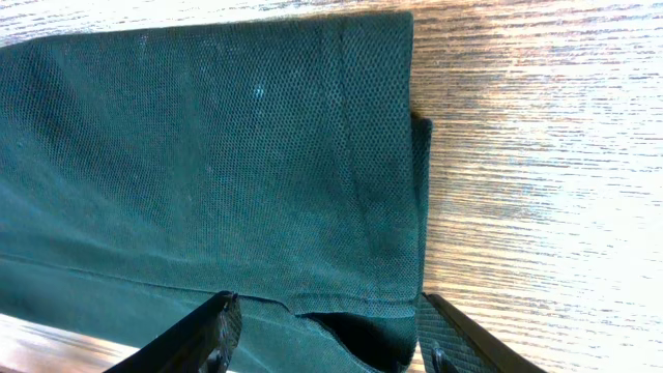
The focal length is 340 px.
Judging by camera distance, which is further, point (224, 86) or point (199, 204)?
point (199, 204)

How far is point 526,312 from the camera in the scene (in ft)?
0.402

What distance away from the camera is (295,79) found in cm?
8.1

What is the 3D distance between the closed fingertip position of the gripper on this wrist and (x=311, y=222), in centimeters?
2.7

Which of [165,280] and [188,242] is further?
[165,280]

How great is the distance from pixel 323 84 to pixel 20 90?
0.353ft

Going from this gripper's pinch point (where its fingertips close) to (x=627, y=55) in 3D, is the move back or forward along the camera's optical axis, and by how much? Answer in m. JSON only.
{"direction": "back", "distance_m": 0.019}

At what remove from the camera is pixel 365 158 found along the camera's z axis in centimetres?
8.7

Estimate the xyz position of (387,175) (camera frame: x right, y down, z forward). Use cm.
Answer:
(1.6, -0.3, 8.9)

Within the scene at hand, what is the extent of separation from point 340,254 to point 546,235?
0.065m

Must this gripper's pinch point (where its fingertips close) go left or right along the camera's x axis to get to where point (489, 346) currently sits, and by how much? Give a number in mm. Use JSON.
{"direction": "right", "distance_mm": 30}

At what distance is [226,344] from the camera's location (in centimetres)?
8.7

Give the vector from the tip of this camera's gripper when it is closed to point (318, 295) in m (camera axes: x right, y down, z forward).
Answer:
(-0.004, 0.008, 0.036)

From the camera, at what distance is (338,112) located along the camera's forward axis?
81 millimetres

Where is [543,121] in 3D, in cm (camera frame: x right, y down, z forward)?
(5.6, -1.7, 8.8)

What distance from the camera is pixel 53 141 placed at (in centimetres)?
11.8

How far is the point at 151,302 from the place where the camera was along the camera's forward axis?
18.1 centimetres

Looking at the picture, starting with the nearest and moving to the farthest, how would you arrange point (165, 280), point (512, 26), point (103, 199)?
point (512, 26) → point (103, 199) → point (165, 280)

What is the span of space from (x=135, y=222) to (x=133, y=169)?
26 mm

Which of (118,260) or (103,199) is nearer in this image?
(103,199)

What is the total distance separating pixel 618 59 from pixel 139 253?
0.180 metres

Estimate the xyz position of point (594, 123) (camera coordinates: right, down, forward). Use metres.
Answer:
(0.068, -0.016, 0.085)

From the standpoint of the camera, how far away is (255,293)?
5.65 inches

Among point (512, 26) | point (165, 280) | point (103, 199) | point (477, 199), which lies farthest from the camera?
point (165, 280)

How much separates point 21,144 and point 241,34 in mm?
103

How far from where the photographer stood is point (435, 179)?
105 millimetres

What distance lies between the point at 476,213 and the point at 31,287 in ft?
0.906
